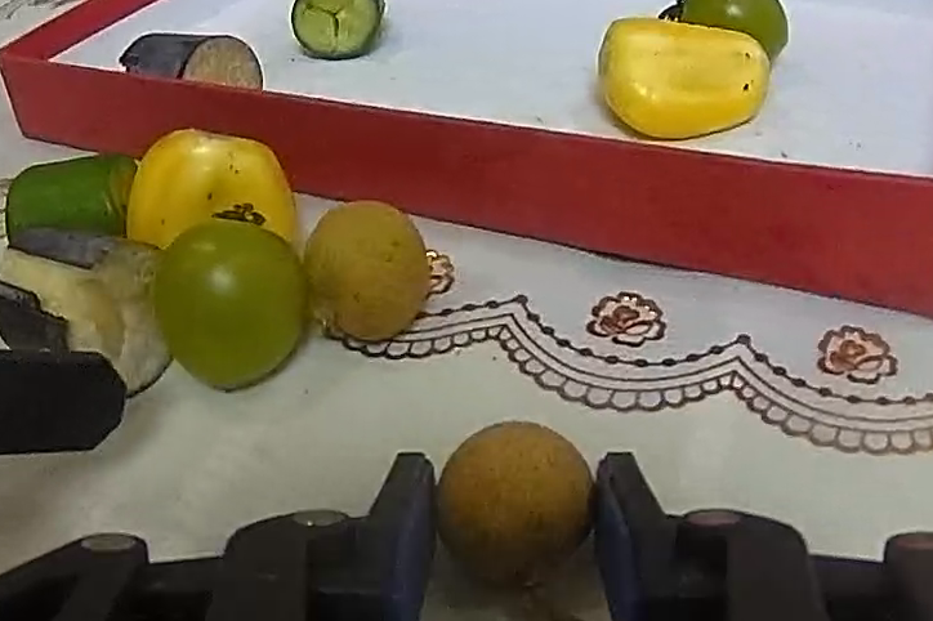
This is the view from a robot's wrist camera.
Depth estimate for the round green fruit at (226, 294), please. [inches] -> Approx. 7.6 inches.
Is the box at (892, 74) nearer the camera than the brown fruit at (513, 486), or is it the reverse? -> The brown fruit.
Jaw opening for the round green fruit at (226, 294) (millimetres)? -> Approx. 33 millimetres.
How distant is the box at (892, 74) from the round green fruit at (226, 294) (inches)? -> Approx. 9.1 inches.
